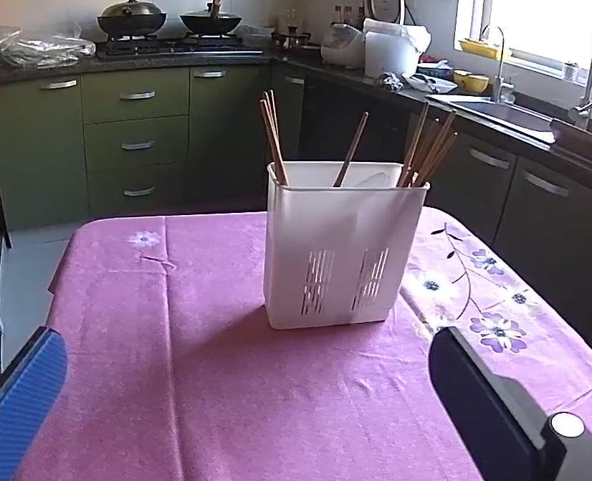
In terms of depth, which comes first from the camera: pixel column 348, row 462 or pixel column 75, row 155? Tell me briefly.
Should be pixel column 348, row 462.
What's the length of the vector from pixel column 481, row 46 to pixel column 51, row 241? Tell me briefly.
That's roughly 2.1 m.
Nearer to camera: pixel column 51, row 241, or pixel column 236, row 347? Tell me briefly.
Pixel column 236, row 347, by the look of it.
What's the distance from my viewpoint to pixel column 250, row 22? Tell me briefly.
Pixel column 250, row 22 sits about 2.3 m away.
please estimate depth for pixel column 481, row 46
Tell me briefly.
Maybe 1.6 m.
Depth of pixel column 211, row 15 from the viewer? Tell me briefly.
Around 1.8 m.
